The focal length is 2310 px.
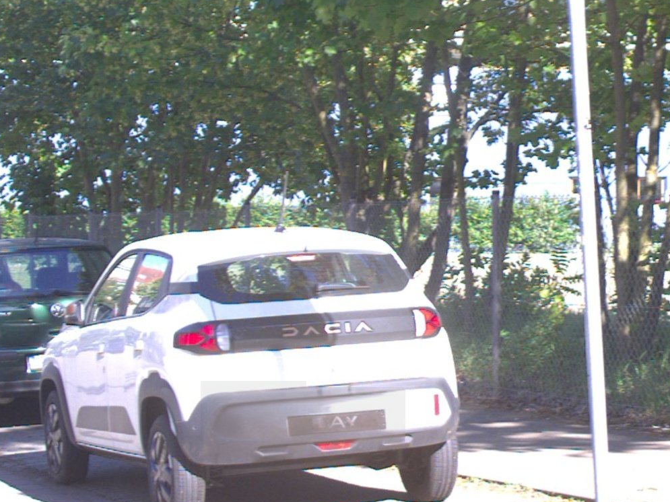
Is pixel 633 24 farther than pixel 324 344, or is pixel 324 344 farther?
pixel 633 24

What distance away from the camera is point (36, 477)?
1465 centimetres

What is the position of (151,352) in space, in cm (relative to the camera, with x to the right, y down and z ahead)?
(-97, 53, 1221)

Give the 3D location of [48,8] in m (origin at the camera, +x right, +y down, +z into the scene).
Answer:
(-3.45, -2.91, 27.98)

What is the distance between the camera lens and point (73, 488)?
1404 cm

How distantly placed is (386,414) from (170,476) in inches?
47.3

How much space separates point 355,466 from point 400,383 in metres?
0.84

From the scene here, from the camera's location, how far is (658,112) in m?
18.9

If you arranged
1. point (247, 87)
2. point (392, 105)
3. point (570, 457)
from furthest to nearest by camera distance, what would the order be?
point (247, 87) → point (392, 105) → point (570, 457)

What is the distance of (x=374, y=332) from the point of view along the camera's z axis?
1155 cm

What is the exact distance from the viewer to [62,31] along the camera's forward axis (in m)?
28.4

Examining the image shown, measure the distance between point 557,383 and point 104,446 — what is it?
194 inches

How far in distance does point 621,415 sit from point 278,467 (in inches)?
169

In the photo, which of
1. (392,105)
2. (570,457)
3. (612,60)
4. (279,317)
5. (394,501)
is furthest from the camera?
(392,105)

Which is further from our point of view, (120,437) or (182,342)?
(120,437)

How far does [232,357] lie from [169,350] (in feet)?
1.70

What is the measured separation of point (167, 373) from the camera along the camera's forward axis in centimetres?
1187

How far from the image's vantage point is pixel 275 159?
94.4 feet

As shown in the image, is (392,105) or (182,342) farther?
(392,105)

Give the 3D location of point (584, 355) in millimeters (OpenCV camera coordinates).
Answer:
(1983, 828, 18265)

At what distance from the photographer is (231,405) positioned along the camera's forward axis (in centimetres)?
1137

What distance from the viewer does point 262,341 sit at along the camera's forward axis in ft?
37.5

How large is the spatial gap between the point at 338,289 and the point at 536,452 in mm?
2093
